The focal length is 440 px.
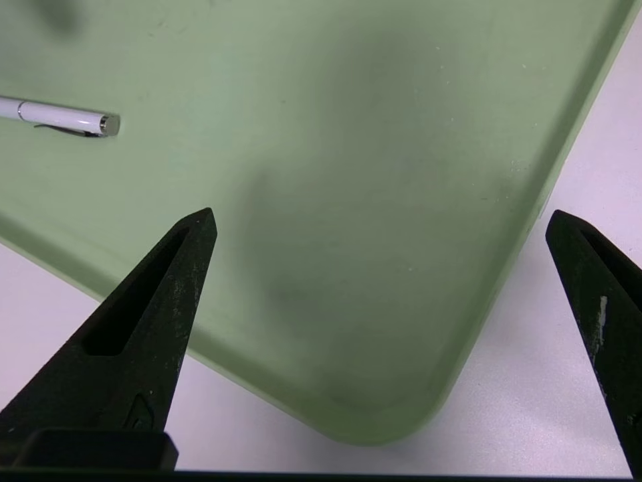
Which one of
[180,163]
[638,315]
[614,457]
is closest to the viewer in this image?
[638,315]

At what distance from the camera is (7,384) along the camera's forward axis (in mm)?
210

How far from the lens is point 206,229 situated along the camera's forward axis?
11.1 cm

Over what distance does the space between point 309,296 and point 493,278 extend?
7.3 centimetres

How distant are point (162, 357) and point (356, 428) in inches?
4.45

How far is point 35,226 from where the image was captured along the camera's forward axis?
21.1 cm

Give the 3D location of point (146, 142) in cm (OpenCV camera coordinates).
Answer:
(-7.9, -4.5, 20.1)

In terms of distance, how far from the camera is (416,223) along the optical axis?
0.565 feet

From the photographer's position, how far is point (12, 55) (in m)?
0.221

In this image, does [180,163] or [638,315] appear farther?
[180,163]

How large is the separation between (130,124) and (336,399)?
0.504 feet

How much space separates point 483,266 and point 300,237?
7.4 cm

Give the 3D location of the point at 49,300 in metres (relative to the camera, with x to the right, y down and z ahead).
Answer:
(-0.127, 0.028, 0.209)

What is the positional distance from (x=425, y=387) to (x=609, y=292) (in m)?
0.097

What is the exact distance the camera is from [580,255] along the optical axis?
9.7cm

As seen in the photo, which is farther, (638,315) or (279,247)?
(279,247)

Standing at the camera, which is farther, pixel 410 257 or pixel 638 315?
pixel 410 257

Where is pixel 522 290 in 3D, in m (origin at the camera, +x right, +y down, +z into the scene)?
(0.078, 0.019, 0.163)

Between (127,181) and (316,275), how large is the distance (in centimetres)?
9.8

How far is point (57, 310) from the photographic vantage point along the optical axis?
207 millimetres

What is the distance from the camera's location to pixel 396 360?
0.170m

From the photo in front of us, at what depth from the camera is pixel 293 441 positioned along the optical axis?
179mm

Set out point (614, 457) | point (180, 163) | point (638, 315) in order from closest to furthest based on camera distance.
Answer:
point (638, 315) → point (614, 457) → point (180, 163)
